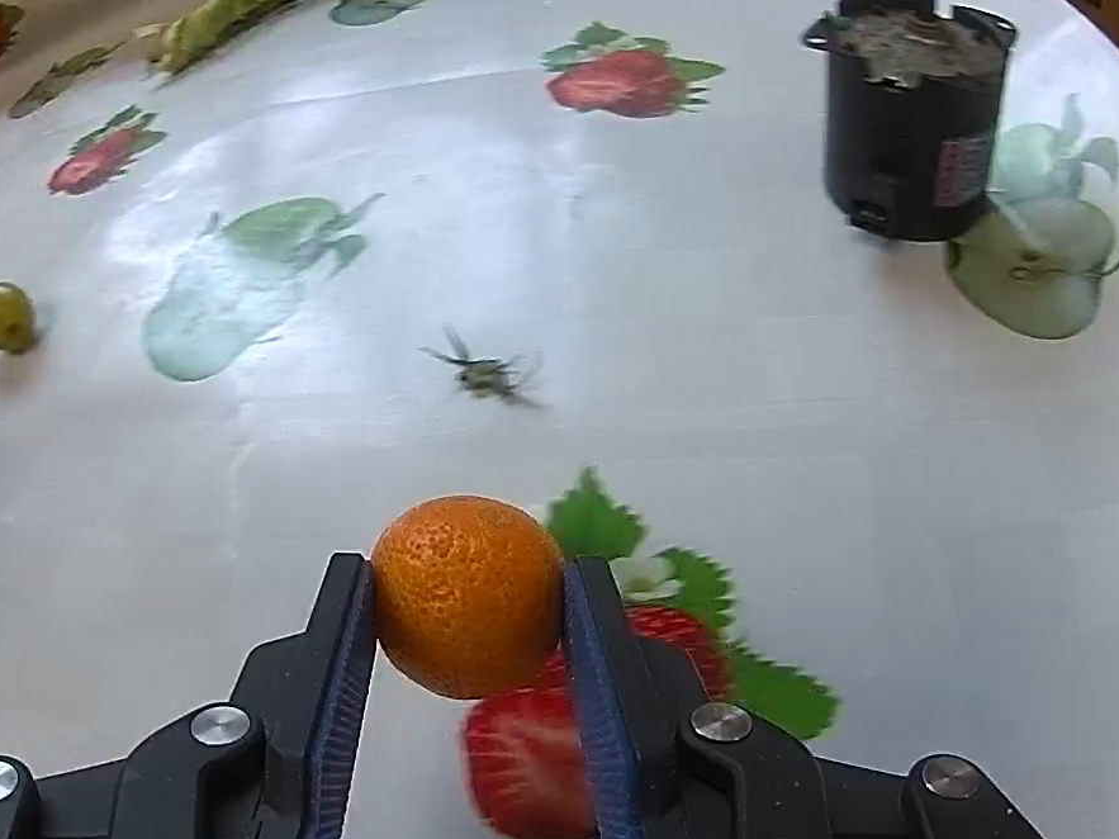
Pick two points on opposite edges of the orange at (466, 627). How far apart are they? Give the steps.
Real size ≈ 3.3 cm
Endpoints: (466, 496), (466, 698)
Size in the image = 698 - 496 = 202 px
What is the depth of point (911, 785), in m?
0.065
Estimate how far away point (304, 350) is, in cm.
23.5
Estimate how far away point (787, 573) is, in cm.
15.5
